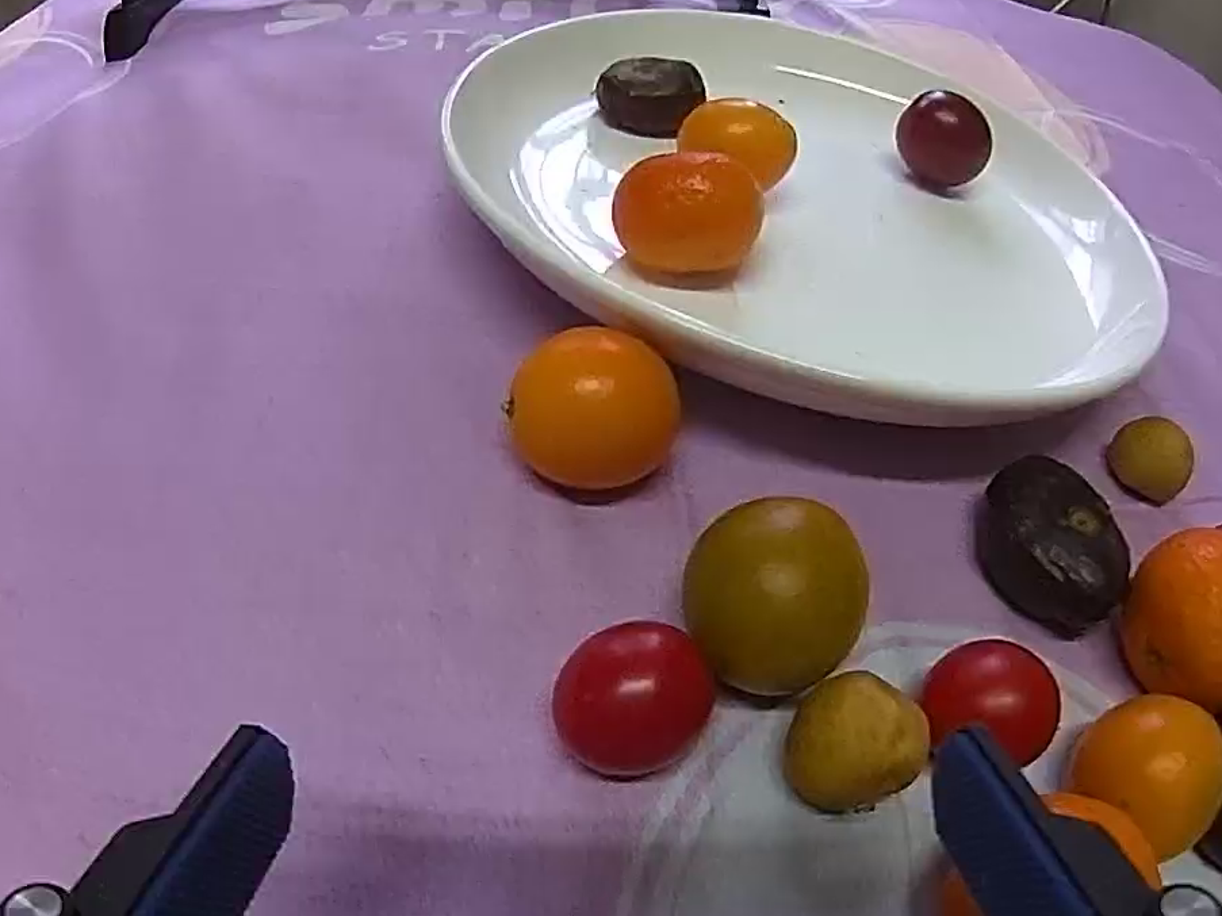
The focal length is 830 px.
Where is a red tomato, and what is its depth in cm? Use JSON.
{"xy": [634, 700], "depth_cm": 14.3}
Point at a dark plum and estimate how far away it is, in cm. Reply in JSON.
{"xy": [945, 138], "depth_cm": 26.6}
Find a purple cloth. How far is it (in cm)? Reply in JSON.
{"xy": [83, 433], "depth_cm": 18.8}
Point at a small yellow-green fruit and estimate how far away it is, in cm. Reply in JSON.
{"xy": [857, 740], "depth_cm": 14.4}
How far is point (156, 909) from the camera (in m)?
0.071
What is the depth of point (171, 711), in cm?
15.0
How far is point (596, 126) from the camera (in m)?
0.290
